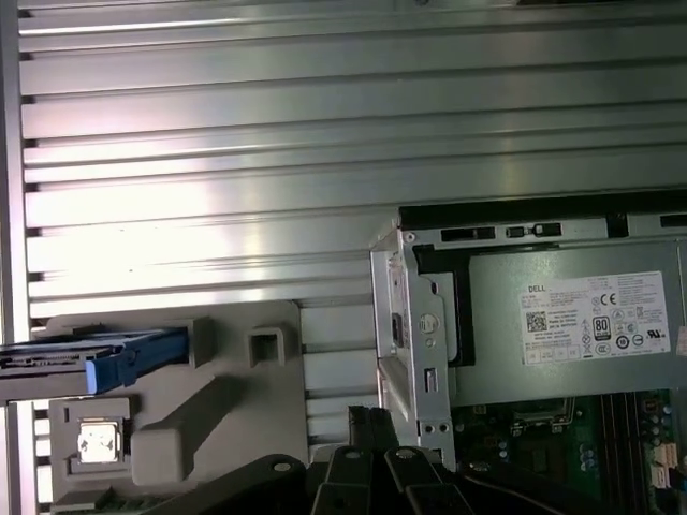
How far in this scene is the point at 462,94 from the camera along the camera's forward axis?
1.258ft

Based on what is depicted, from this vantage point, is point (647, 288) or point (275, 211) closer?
point (647, 288)

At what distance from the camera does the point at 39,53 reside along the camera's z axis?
378mm

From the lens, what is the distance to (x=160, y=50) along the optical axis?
0.380m

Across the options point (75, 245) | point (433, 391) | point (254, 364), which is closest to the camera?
point (433, 391)

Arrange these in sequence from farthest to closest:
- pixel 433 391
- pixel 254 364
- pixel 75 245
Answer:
1. pixel 75 245
2. pixel 254 364
3. pixel 433 391

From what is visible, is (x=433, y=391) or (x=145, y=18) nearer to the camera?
(x=433, y=391)

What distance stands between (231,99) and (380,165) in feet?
0.481

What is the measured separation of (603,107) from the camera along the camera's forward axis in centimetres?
38.6

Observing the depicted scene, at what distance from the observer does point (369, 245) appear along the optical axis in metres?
0.363

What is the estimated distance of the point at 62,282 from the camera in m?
0.369

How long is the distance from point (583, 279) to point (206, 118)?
0.325 m

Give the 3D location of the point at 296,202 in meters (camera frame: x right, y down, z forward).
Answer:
(-0.041, -0.054, 0.376)

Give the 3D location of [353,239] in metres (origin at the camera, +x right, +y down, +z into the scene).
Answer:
(0.009, -0.021, 0.376)

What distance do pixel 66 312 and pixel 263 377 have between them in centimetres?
18.3

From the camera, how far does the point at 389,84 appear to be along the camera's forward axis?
38.3 centimetres

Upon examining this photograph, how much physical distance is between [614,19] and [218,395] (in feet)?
1.585

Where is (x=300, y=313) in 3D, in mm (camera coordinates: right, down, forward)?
(-38, 44, 369)

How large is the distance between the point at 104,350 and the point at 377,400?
22.5cm

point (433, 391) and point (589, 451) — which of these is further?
point (589, 451)

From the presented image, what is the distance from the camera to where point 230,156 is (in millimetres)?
377

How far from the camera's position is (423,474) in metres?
0.102

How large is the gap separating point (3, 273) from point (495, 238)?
1.334 feet
